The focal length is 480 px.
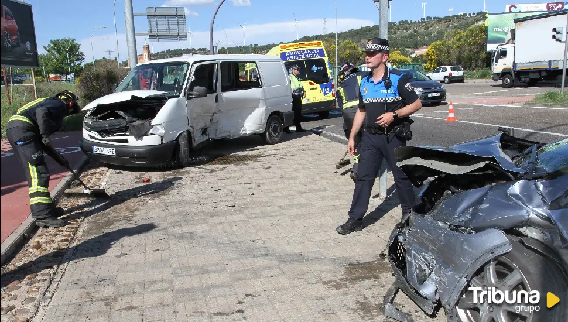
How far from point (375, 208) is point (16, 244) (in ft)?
13.6

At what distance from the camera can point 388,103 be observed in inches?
186

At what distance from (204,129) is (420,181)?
19.9ft

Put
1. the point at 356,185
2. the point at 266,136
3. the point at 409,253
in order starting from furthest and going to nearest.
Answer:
the point at 266,136, the point at 356,185, the point at 409,253

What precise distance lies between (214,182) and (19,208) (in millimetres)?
2799

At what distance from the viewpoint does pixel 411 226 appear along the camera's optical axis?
3.41m

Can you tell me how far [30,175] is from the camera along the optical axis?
5.74 metres

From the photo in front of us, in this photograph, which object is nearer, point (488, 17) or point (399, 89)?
point (399, 89)

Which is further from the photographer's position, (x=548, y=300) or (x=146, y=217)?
(x=146, y=217)

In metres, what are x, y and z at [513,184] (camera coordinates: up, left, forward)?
(-0.15, -1.42, 2.95)

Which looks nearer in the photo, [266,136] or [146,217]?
[146,217]

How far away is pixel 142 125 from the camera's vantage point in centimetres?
823

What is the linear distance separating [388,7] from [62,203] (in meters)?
6.03

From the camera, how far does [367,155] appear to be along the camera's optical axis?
488cm

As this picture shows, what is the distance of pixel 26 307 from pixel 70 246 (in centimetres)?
138

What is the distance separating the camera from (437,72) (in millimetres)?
42500

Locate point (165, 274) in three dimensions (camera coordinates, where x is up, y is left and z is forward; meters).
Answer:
(-1.03, 1.07, 4.31)

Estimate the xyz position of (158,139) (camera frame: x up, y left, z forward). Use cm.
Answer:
(37, 218, 825)

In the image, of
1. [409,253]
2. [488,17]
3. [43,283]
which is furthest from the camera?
[488,17]

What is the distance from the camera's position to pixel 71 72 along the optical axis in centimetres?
5725

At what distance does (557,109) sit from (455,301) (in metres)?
15.7

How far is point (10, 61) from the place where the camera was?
46.1 feet

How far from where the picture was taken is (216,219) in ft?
19.2
